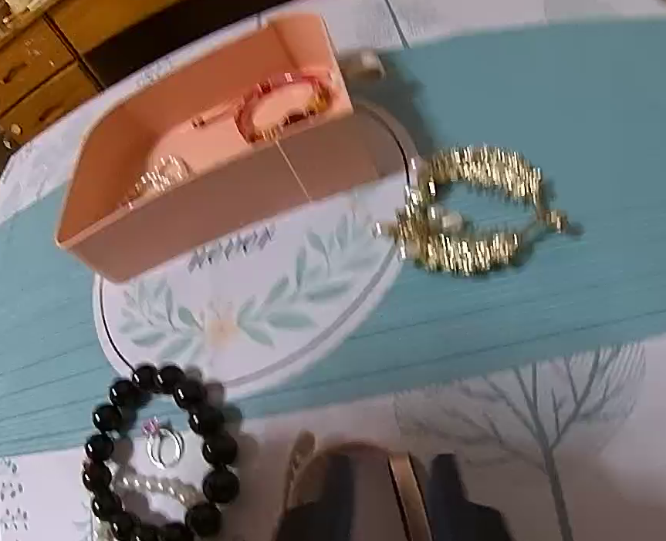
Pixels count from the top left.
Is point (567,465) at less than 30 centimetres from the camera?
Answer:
yes
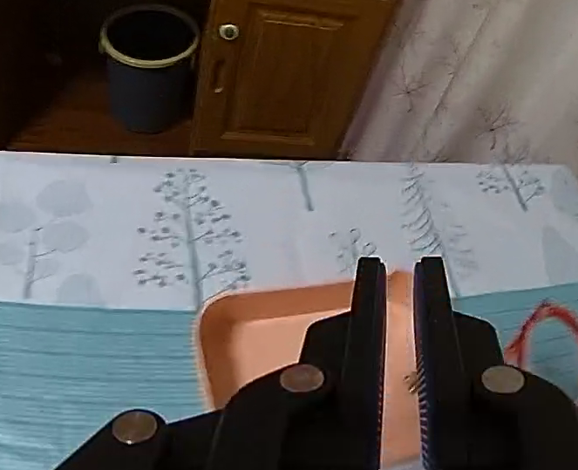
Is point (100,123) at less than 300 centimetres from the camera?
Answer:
yes
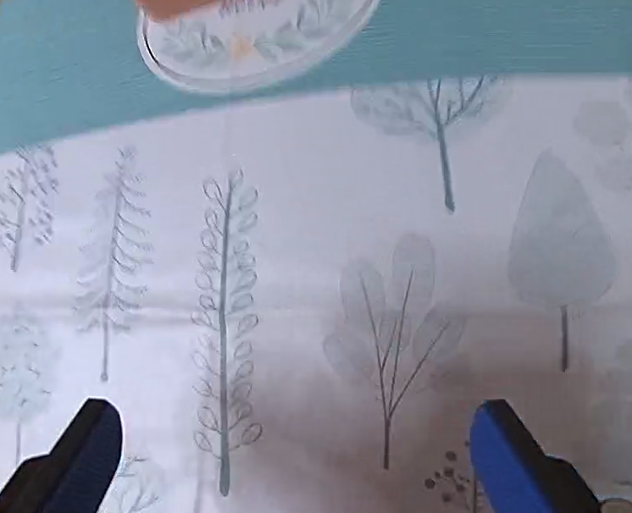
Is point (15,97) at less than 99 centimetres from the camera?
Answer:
yes
